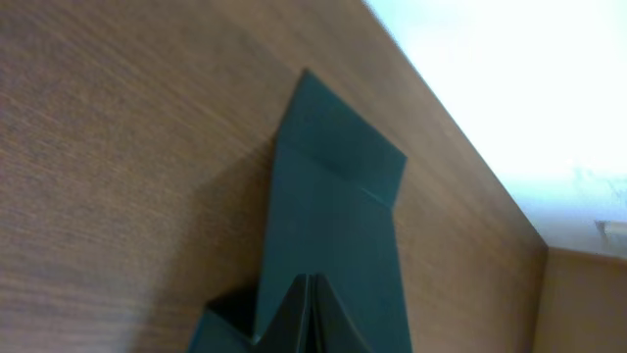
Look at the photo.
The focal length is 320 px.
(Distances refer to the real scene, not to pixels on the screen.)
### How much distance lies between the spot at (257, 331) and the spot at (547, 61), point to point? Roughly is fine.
443 millimeters

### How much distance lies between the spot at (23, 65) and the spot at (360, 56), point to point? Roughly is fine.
315 millimeters

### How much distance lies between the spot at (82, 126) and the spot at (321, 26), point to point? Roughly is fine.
250 millimeters

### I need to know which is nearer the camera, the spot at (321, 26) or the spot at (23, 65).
the spot at (23, 65)

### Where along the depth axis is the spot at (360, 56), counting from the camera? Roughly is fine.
388 millimeters

